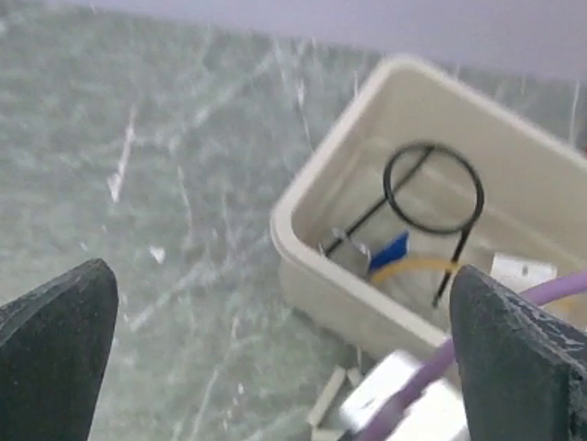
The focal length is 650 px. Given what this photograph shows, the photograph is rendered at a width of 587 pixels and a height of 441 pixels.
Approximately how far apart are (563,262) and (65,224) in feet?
1.480

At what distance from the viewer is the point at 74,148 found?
60.5 centimetres

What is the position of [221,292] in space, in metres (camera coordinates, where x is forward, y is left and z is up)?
(0.569, 0.062, -0.062)

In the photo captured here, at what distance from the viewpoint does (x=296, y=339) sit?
0.562 meters

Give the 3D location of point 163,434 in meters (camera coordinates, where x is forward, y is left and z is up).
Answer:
(0.510, 0.100, -0.164)

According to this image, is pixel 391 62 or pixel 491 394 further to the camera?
pixel 391 62

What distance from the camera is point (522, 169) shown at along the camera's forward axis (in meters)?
0.551

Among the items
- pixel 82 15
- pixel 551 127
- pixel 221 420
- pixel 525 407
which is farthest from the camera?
pixel 551 127

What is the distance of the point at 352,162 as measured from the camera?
0.613 m

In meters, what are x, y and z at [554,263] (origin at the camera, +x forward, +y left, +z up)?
(0.604, -0.244, -0.040)

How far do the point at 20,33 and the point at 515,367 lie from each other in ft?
2.178

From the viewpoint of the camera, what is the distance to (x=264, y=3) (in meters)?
0.674

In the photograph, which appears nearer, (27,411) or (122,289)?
(27,411)

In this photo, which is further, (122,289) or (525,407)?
(122,289)

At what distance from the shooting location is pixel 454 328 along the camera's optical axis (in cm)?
14.2

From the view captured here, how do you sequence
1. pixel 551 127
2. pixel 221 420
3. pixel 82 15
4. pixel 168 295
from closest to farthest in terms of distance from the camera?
1. pixel 221 420
2. pixel 168 295
3. pixel 82 15
4. pixel 551 127

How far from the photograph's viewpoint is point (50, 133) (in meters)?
0.607

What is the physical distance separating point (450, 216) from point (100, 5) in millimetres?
424

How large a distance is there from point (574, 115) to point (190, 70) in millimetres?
434

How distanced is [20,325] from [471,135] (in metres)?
0.498

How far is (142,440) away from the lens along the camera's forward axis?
506mm

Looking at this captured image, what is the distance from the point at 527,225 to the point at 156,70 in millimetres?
394

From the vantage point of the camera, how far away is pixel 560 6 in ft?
2.156
